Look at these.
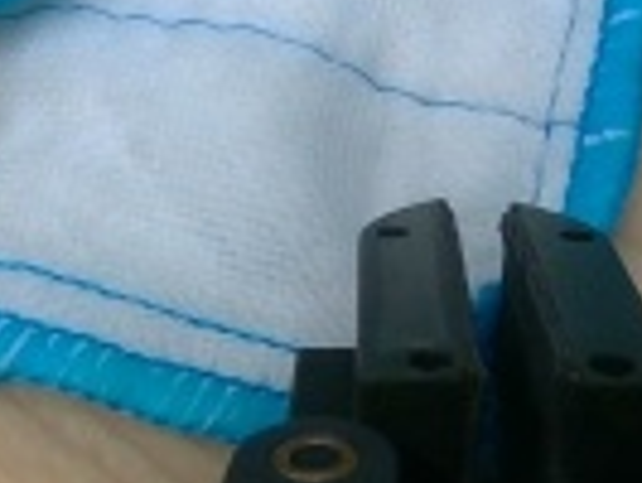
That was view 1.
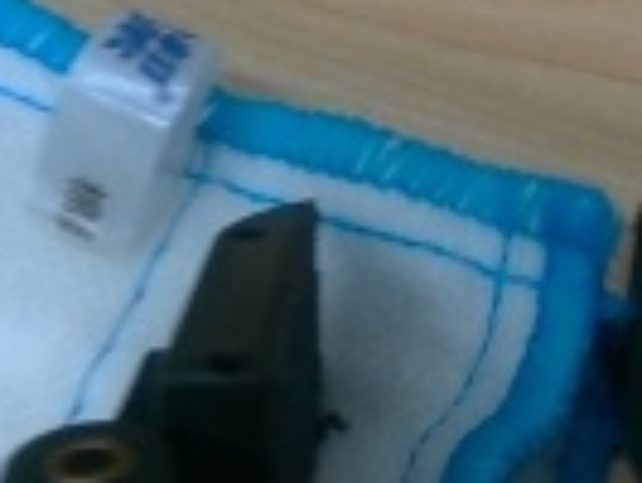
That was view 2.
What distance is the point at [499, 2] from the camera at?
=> The point at [499, 2] sits about 13.6 centimeters away.
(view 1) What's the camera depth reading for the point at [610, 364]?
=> The camera is 7.3 centimeters from the point at [610, 364].
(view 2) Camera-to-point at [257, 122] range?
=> It's about 10.8 centimeters away.
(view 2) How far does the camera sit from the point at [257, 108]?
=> Depth: 11.0 centimeters.
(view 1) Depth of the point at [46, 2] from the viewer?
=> Its depth is about 11.2 centimeters.
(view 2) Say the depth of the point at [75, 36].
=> Its depth is about 11.0 centimeters.
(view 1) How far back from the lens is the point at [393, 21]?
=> It's 10.7 centimeters away.
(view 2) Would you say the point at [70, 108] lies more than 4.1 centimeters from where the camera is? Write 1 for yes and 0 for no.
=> 1
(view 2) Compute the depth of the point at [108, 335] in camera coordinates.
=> Approximately 9.7 centimeters.
